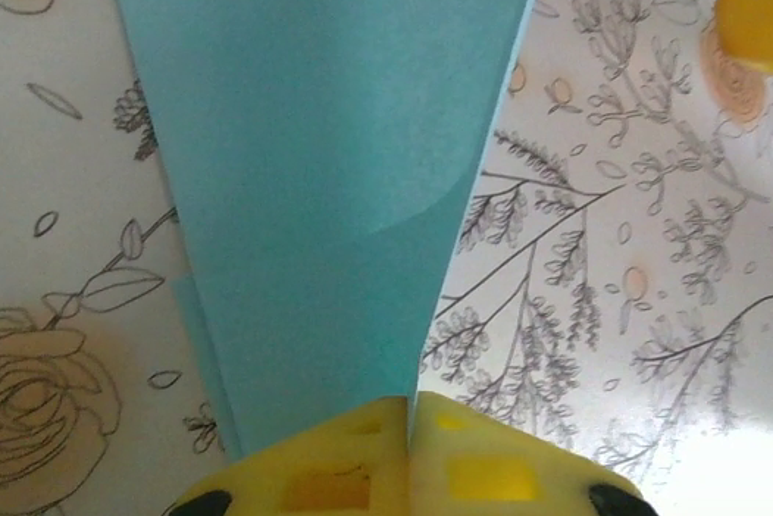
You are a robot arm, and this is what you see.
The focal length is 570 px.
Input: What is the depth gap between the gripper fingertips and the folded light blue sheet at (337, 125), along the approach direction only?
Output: 1.5 in or so.
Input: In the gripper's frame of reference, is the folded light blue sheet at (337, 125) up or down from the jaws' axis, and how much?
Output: It's 1.5 in up.
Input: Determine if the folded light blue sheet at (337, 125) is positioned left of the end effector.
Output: yes
